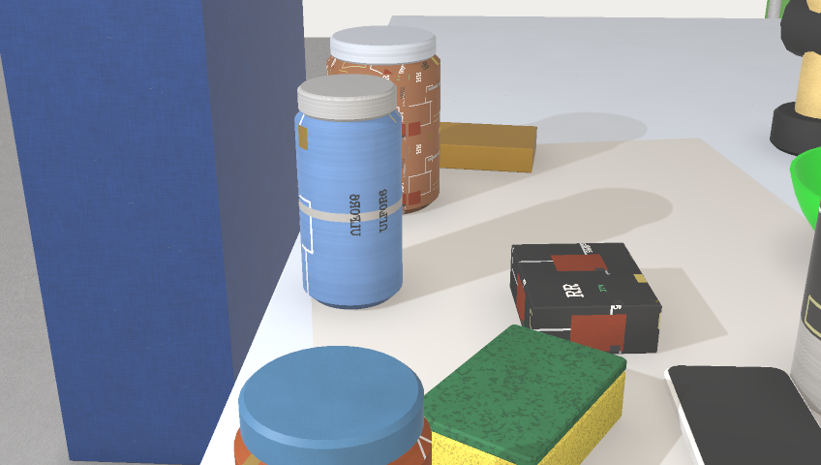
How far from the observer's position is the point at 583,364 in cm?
47.9

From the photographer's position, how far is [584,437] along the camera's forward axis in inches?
17.90

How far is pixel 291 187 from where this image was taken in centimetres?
209.5

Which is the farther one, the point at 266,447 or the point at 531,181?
the point at 531,181

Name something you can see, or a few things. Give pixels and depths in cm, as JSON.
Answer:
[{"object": "sponge", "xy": [526, 402], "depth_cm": 44.8}]

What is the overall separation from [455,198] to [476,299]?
186mm

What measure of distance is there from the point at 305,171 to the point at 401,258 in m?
0.087

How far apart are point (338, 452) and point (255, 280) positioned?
1459mm

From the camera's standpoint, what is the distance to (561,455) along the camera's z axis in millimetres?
434

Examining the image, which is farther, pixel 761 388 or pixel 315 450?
pixel 761 388

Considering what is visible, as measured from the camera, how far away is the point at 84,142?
57.08 inches

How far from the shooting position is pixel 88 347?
62.61 inches

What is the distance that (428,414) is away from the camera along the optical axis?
0.439 m

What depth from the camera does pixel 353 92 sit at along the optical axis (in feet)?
1.853

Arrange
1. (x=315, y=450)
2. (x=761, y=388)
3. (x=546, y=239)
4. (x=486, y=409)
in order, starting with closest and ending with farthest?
(x=315, y=450) < (x=486, y=409) < (x=761, y=388) < (x=546, y=239)

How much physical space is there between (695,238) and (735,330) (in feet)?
0.468

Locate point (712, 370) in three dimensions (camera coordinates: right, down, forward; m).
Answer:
(0.165, 0.076, 0.525)

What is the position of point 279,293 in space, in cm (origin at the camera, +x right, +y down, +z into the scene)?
(-8.7, 4.0, 63.4)
